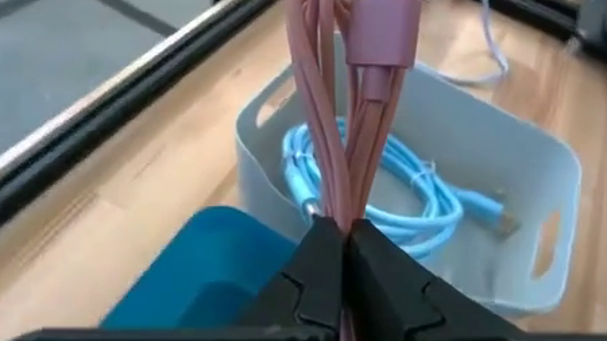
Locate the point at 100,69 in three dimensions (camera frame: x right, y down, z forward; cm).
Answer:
(-78.5, -39.1, 168.4)

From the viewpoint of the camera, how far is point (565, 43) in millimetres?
558

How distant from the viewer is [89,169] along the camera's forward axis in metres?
0.31

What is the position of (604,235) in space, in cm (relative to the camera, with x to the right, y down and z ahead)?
(25.7, 5.5, 36.8)

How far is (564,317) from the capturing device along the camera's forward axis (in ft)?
1.02

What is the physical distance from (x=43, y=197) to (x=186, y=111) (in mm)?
126

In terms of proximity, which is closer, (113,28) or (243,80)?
(243,80)

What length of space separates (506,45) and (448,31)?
0.245 feet

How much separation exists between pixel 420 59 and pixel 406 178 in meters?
0.19

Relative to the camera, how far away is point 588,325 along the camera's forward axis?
1.022 ft

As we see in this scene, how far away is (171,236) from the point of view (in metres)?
0.29

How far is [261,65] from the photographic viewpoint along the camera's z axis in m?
0.42

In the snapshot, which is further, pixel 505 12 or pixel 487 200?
pixel 505 12

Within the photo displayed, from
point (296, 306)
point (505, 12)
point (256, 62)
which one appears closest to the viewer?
point (296, 306)

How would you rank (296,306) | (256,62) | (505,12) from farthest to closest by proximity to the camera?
1. (505,12)
2. (256,62)
3. (296,306)

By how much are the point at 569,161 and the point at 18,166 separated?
1.203 feet

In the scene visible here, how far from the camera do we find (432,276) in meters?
0.07

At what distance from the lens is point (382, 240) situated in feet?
0.30

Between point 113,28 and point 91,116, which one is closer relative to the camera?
point 91,116

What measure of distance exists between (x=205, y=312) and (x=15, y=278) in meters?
0.12

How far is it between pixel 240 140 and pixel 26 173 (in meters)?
0.15

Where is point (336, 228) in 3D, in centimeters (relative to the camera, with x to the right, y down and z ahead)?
(0.8, 1.3, 10.0)

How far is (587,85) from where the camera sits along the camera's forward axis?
50.9 cm
